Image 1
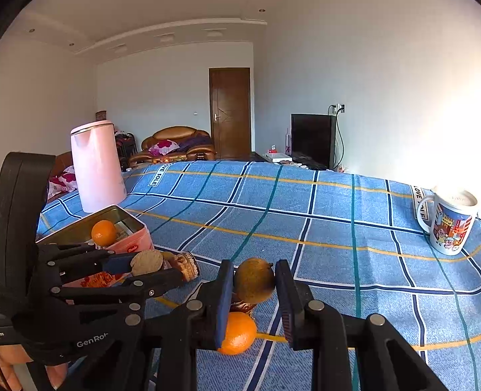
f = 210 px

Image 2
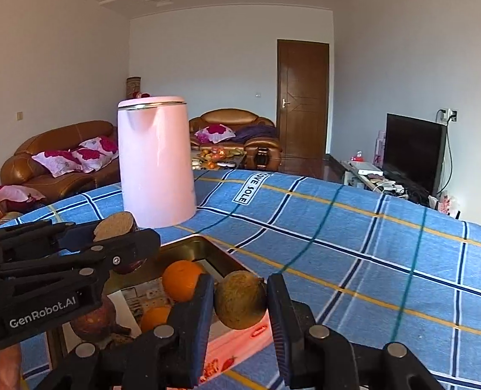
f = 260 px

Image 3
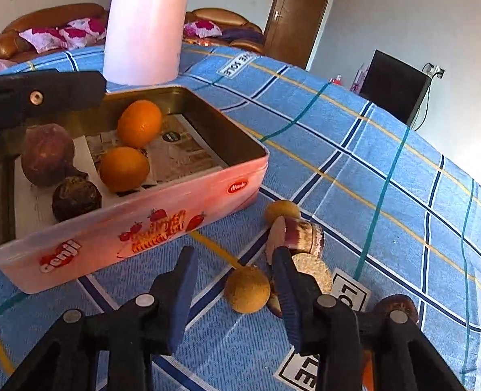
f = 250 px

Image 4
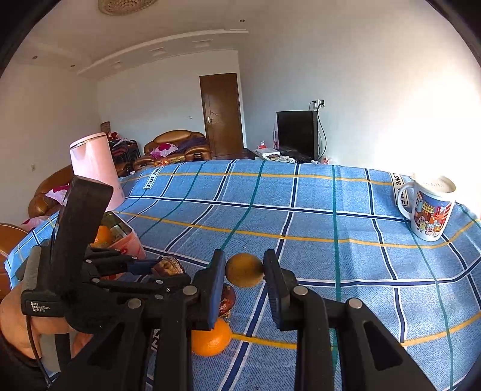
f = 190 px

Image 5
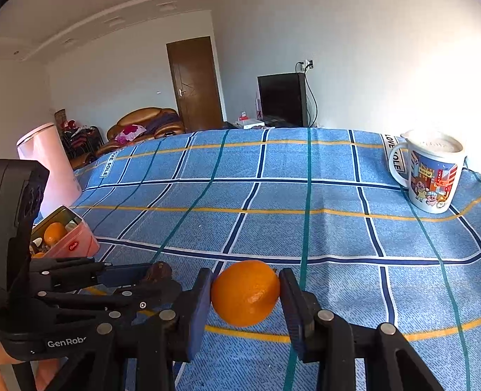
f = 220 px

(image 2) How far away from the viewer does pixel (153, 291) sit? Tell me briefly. I'd estimate 271 mm.
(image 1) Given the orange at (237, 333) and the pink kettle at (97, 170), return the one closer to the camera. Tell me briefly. It looks like the orange is nearer.
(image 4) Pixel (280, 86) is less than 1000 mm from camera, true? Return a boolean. false
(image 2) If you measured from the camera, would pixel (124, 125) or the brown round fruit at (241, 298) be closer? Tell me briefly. The brown round fruit at (241, 298) sits closer.
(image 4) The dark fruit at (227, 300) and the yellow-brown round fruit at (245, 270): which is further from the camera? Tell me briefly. The dark fruit.
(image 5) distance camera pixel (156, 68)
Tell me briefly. It's 3450 mm away.
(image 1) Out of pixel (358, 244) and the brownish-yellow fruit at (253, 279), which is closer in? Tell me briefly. The brownish-yellow fruit at (253, 279) is the nearer one.
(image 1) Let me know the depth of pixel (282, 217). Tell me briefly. It's 348 mm away.
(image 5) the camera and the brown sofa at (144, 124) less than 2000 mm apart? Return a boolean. false
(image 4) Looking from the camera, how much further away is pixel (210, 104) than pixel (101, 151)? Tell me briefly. Pixel (210, 104) sits 3457 mm further back.
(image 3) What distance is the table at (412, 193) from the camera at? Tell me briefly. The camera is 283 mm from the table at (412, 193).
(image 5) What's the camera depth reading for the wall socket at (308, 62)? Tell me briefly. Looks like 1379 mm.
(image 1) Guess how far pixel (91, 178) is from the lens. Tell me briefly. Estimated at 397 mm.
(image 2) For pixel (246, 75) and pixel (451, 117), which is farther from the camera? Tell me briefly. Pixel (246, 75), by depth.
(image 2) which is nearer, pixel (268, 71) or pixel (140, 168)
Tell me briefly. It's pixel (140, 168).
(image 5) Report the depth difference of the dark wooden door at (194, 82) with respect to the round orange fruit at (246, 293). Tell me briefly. It's 3784 mm farther away.
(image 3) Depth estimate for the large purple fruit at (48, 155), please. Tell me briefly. About 134 mm from the camera.
